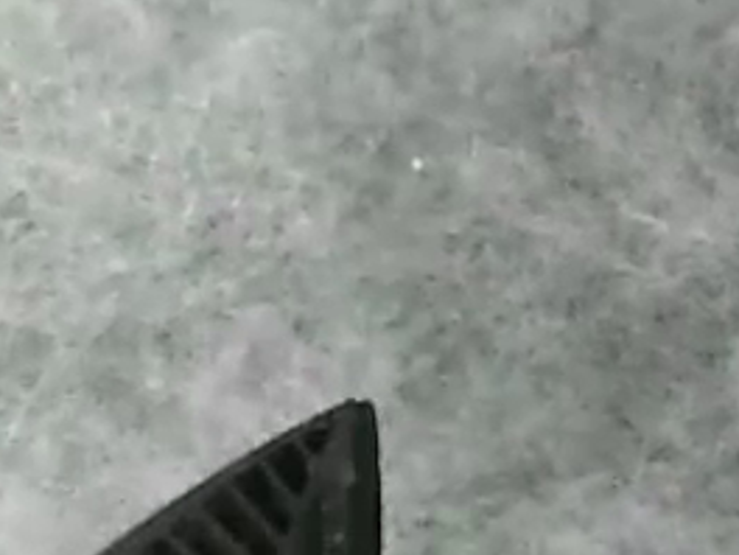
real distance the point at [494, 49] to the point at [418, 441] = 44 mm
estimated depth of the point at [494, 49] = 137 mm
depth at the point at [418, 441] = 141 mm
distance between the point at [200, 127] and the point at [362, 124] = 18 mm
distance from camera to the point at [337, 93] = 140 mm
